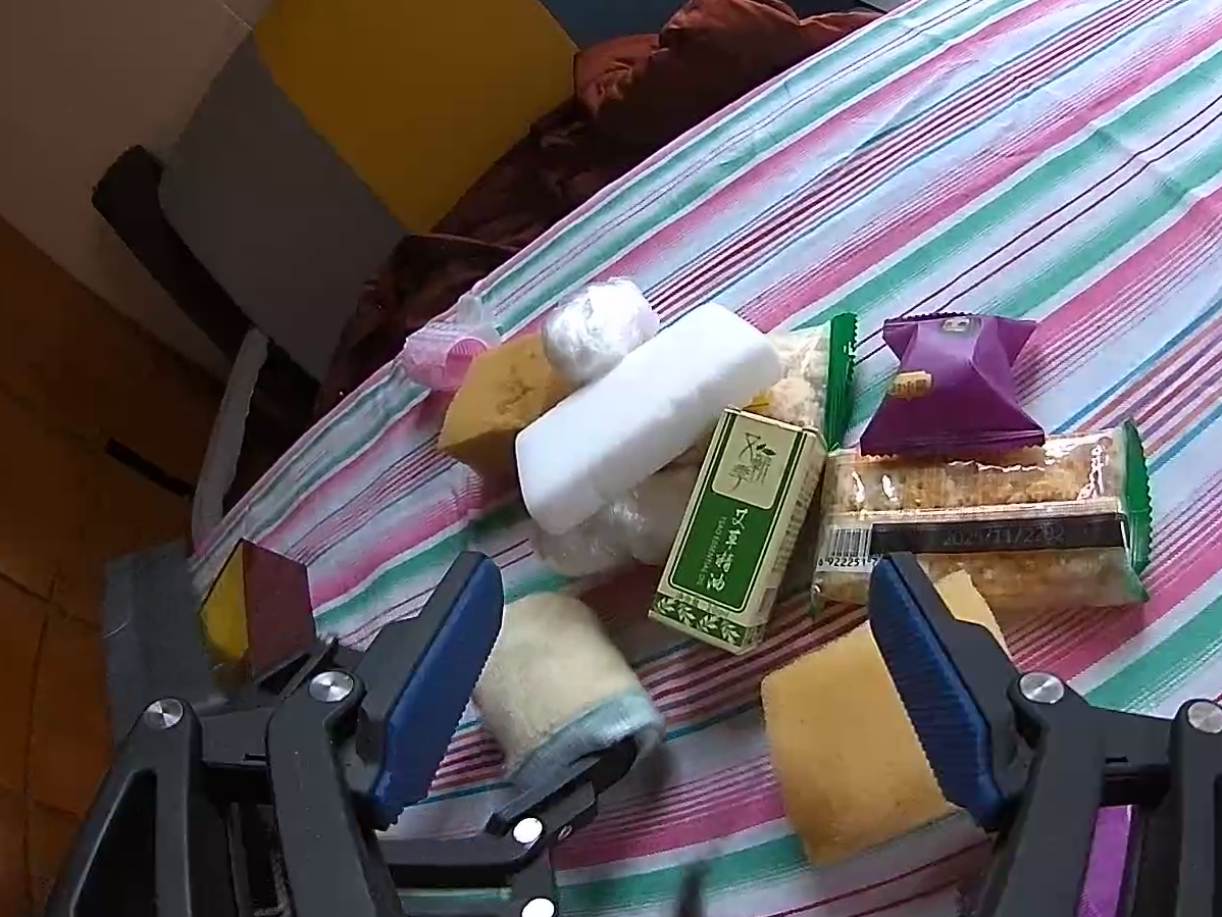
Taking min over x of the image's centre point and the yellow sponge, which would be picked, the centre or the object? the centre
Which side of the photo is the yellow sponge on, left or right? right
